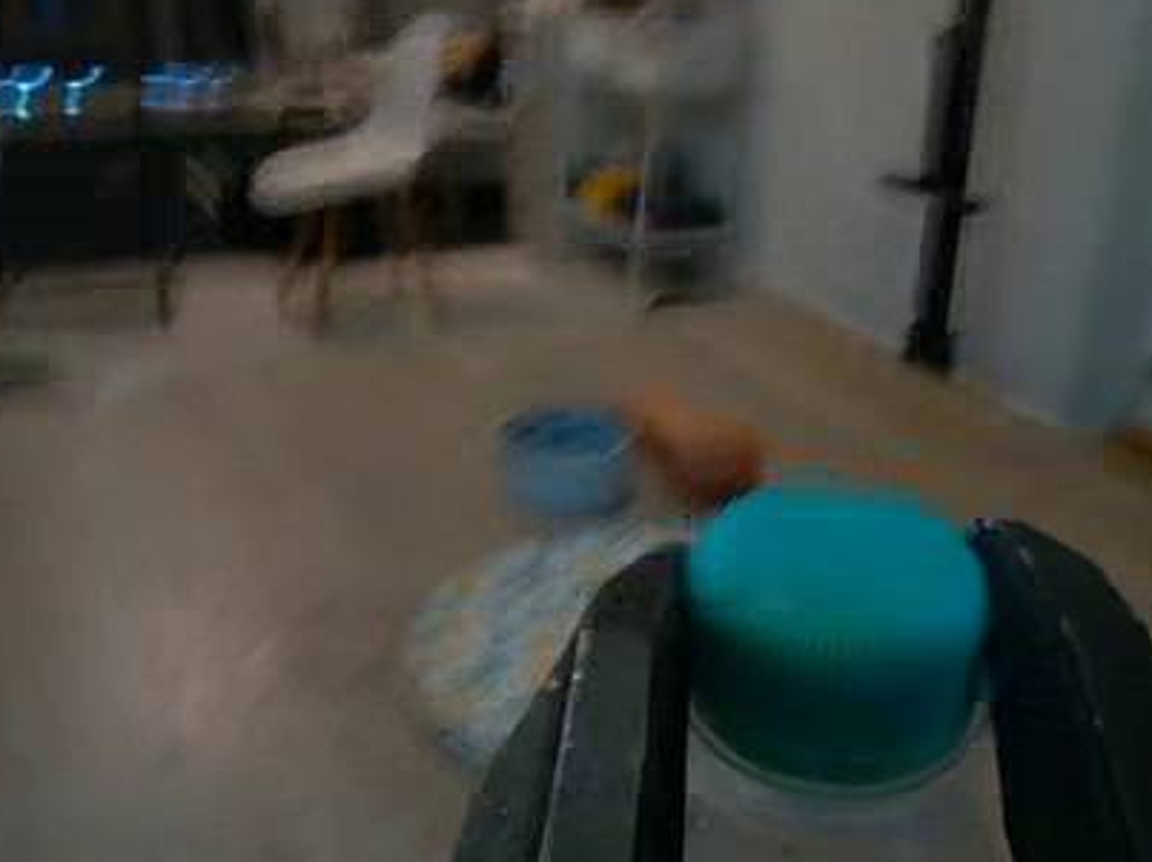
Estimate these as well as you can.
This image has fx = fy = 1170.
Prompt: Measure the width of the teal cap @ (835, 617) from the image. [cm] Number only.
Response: 2.4

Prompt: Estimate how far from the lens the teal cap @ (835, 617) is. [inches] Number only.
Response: 3.7

